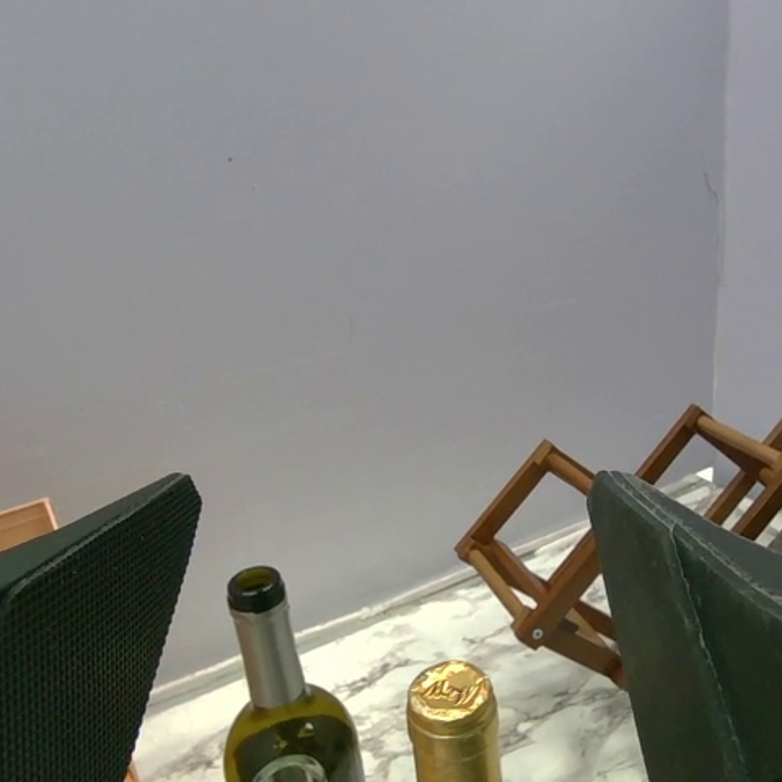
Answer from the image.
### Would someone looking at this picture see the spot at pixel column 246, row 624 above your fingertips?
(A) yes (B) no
B

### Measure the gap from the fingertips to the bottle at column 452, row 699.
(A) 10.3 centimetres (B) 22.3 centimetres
A

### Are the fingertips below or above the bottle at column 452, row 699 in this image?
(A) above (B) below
A

